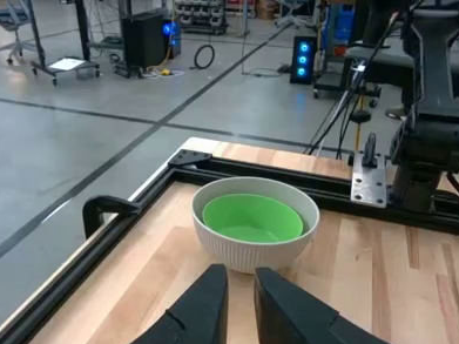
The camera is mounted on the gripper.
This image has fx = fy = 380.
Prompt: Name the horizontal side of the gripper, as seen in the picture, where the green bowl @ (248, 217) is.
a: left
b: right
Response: b

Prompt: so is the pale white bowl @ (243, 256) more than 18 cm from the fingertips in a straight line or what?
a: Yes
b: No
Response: a

